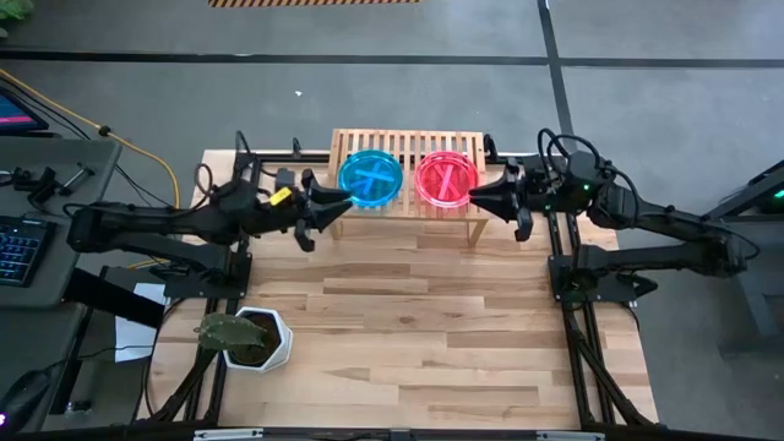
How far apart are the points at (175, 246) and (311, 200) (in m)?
0.346
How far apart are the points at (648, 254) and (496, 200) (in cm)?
39.0
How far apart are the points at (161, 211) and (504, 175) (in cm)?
63.5
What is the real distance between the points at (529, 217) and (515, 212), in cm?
5.2
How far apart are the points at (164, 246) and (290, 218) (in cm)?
32.5
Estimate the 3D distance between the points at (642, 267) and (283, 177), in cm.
76.2
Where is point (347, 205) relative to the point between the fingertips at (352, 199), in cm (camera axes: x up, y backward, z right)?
-1.2, 1.5, -0.7
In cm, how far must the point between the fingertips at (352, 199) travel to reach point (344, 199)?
2.2
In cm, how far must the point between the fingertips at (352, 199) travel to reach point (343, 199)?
2.3
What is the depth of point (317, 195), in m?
0.738
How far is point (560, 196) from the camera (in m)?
0.687
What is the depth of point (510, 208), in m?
0.683
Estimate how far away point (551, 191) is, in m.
0.683
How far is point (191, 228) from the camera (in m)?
0.719
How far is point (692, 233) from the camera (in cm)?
67.3
